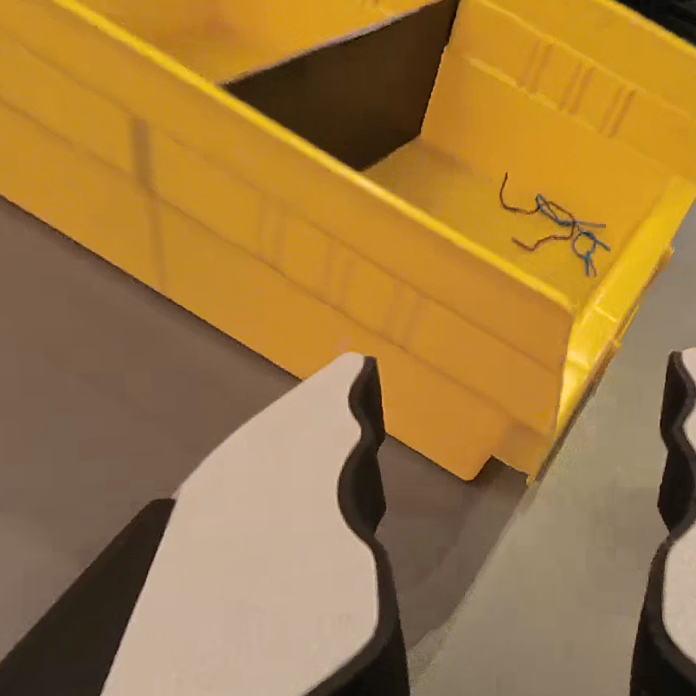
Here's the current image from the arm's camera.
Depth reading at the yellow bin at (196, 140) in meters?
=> 0.213 m
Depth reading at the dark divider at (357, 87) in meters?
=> 0.316 m
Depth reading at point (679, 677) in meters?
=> 0.059 m
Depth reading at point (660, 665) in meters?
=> 0.062 m
